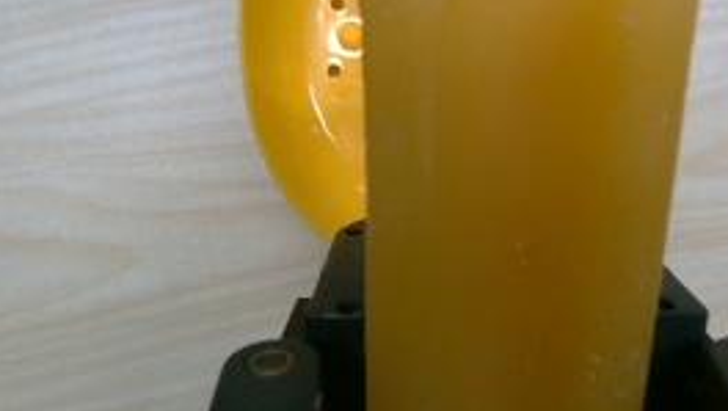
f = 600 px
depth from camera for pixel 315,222 Its depth is about 162 millimetres.
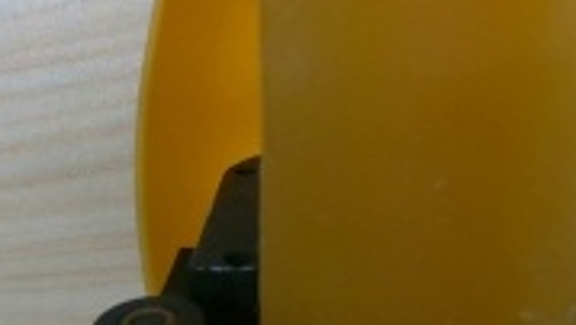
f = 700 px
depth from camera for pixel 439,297 Its depth is about 62 millimetres.
